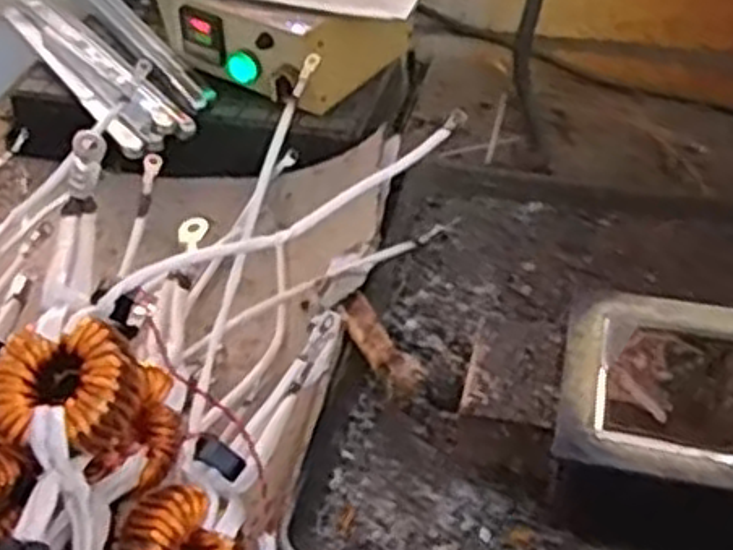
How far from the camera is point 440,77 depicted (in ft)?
3.36

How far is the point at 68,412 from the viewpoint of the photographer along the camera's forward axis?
542 mm

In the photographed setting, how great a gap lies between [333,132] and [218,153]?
10.7 cm

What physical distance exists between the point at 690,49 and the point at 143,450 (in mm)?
720

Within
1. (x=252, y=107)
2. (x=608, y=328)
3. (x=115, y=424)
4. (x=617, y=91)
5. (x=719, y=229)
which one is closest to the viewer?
(x=115, y=424)

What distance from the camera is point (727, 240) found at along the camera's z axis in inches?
31.87

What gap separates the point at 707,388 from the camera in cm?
61.7

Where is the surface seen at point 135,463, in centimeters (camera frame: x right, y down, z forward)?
(-13.4, 10.9, 59.0)

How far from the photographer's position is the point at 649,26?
1.01m

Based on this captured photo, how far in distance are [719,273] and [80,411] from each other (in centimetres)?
50.0

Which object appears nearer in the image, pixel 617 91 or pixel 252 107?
pixel 252 107

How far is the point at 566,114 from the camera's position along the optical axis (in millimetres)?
971

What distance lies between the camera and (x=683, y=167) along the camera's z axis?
2.949 feet

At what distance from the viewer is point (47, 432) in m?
0.54

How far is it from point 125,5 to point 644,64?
546 mm

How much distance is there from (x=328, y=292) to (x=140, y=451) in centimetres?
19.4

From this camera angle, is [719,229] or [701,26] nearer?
[719,229]

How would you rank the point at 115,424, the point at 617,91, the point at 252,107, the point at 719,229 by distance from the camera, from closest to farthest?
the point at 115,424
the point at 719,229
the point at 252,107
the point at 617,91

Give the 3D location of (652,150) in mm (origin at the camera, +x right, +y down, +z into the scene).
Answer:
(266, -116, 920)

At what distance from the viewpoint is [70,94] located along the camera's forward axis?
938 mm

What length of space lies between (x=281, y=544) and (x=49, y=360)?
0.567 feet

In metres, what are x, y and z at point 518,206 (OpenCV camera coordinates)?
(0.131, -0.059, 0.855)

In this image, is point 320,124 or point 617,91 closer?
point 320,124
